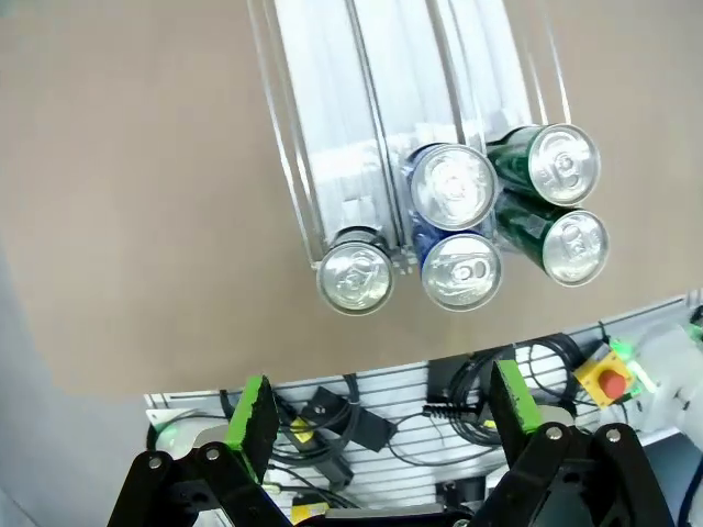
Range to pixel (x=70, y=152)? It's about 14.8 in away.
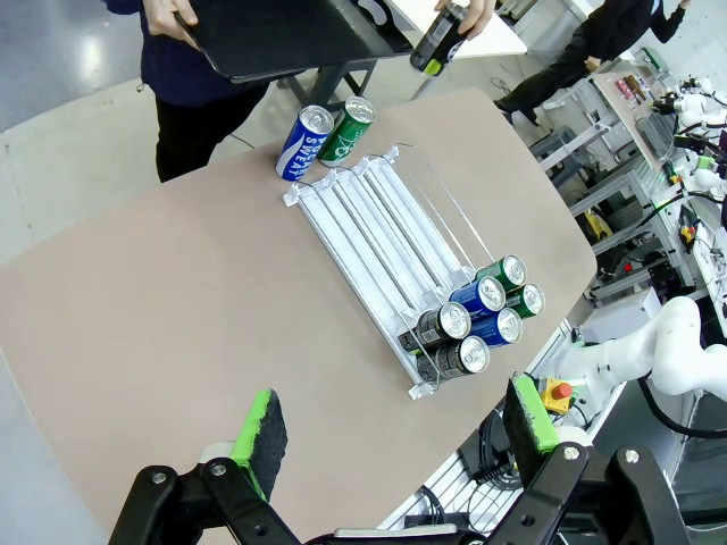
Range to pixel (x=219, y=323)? It's about 20.9 in away.
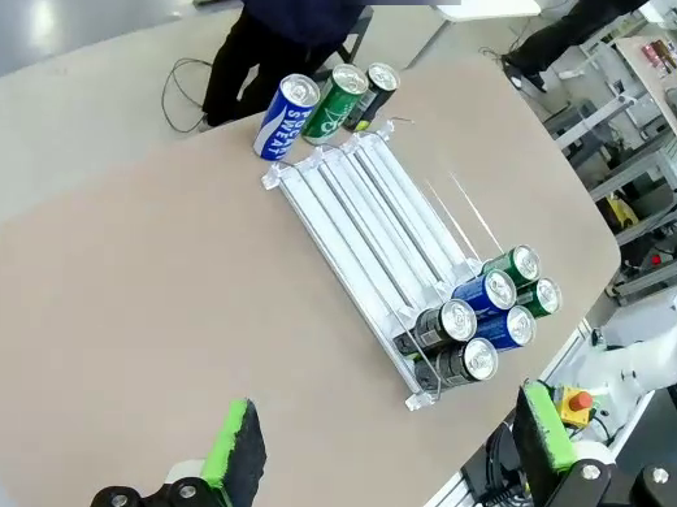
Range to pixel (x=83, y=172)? It's about 56.2 in away.
